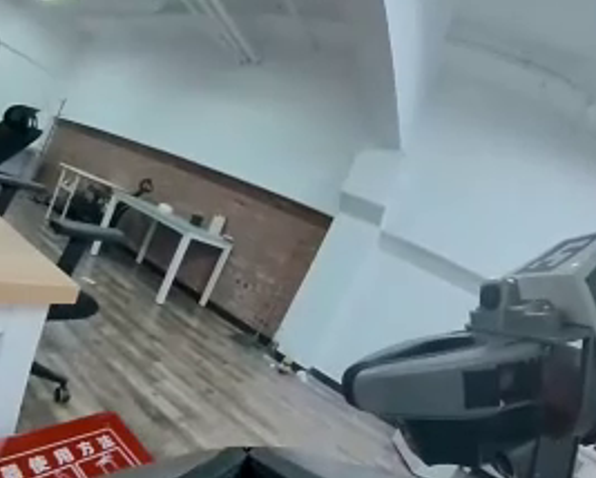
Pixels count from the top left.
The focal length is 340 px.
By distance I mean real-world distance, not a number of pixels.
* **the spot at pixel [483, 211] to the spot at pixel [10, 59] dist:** 22 feet.
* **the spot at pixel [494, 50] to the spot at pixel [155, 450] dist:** 12 feet.
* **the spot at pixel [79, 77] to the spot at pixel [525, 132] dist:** 21 feet.
